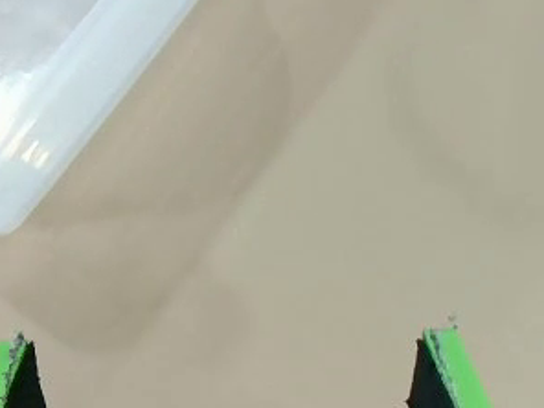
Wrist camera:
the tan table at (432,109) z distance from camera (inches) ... 16.8
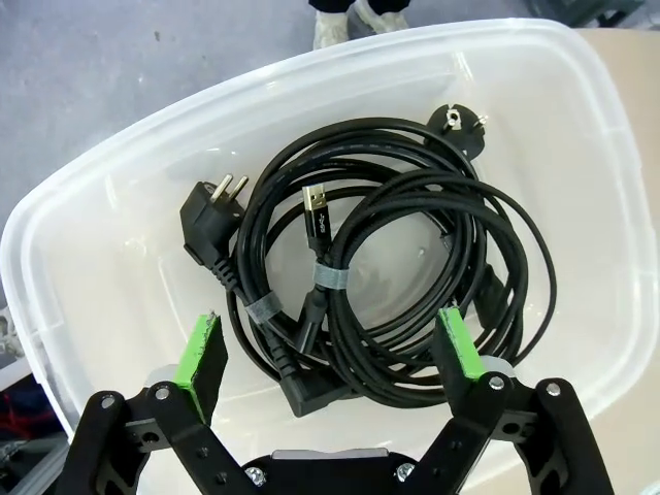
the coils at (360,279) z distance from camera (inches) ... 9.7
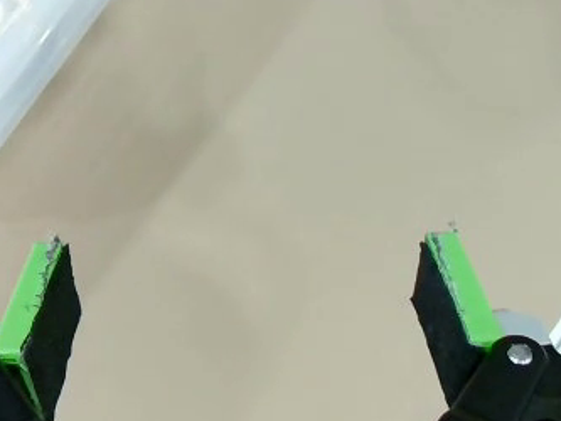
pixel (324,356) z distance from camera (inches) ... 15.3
